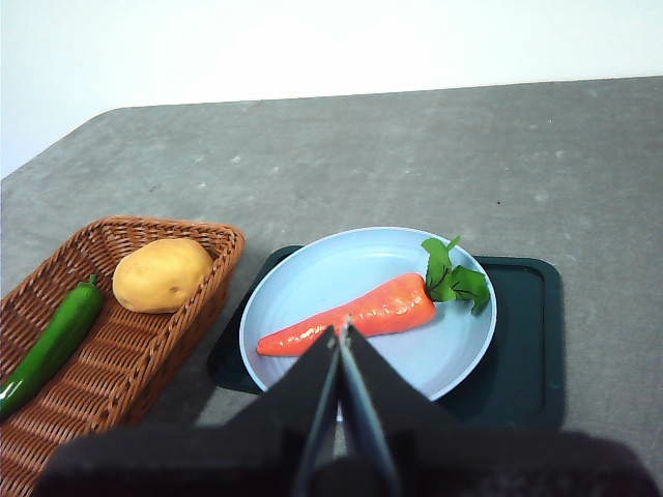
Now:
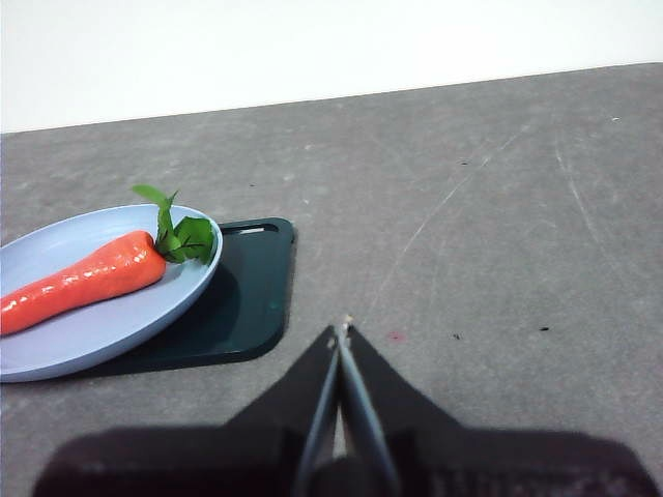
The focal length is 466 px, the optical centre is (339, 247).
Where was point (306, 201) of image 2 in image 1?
[567, 236]
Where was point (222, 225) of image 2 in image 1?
[476, 257]
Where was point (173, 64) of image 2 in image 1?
[409, 40]
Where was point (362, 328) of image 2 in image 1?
[656, 435]
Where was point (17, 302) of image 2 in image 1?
[313, 331]
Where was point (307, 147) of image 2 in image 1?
[558, 154]
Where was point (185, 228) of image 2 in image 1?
[457, 276]
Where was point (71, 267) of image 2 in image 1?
[355, 303]
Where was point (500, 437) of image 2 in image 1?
on the gripper
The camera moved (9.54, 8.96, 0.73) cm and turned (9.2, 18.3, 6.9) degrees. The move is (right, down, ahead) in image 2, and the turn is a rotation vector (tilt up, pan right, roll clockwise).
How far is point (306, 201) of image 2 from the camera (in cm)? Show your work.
Match in image 1: (567, 236)
Lens distortion: small
With the camera's turn undone = (567, 236) rotated by (-9.2, -18.3, -6.9) degrees = (405, 293)
Shift in x = 405 − 306 = 99 px
Pixels from centre = 405 − 339 = 66 px
Depth = (focal length × move right − pixels from centre × move ahead) / shift = (466 × 9.54 − 66 × 0.73) / 99 = (4445.64 − 48.18) / 99 = 4397.46 / 99 = 44.4 cm
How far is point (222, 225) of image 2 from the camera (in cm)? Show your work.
Match in image 1: (476, 257)
Lens distortion: small
With the camera's turn undone = (476, 257) rotated by (-9.2, -18.3, -6.9) degrees = (329, 324)
Shift in x = 329 − 222 = 107 px
Pixels from centre = 329 − 339 = -10 px
Depth = (focal length × move right − pixels from centre × move ahead) / shift = (466 × 9.54 − (-10) × 0.73) / 107 = (4445.64 − (-7.3)) / 107 = 4452.94 / 107 = 41.6 cm
